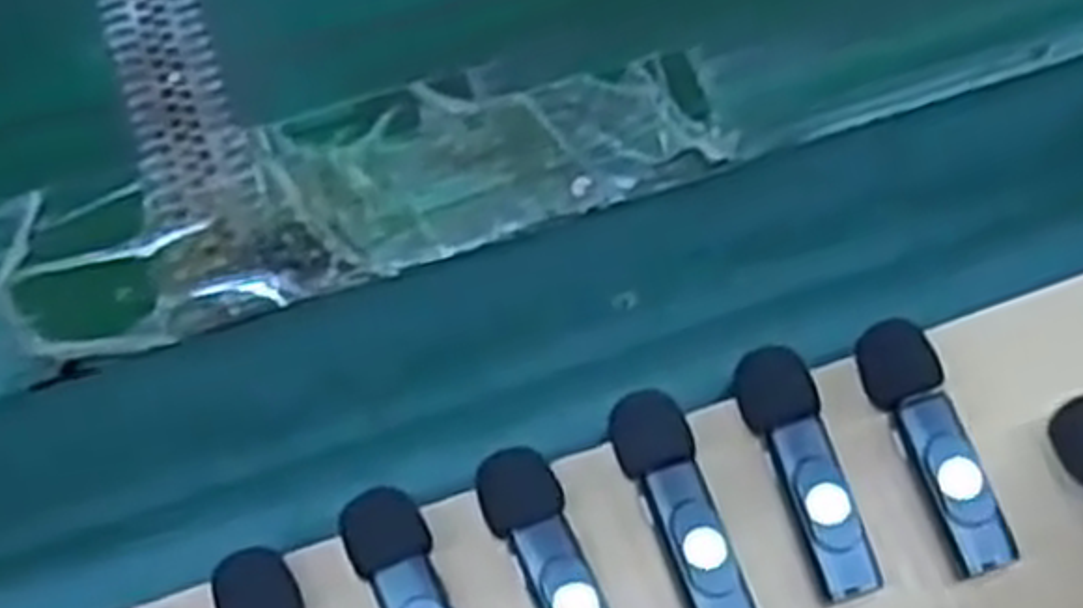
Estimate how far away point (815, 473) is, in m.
0.33
